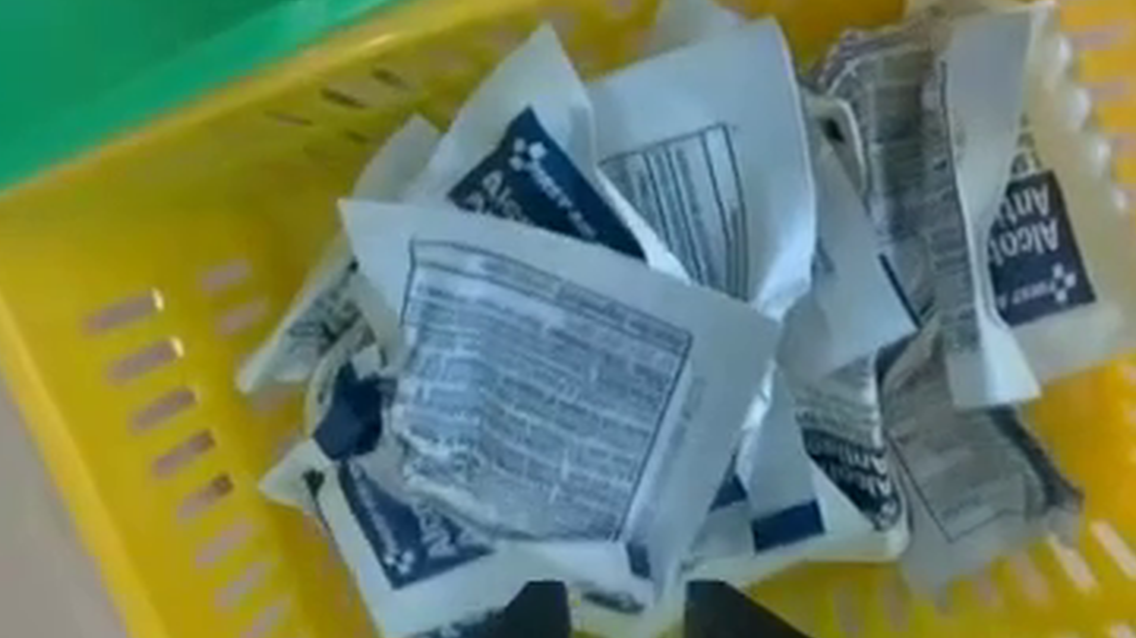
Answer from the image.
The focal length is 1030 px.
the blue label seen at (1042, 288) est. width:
0.012 meters
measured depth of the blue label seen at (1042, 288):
0.137 meters
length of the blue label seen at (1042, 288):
0.018 meters
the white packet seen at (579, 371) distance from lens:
0.121 meters
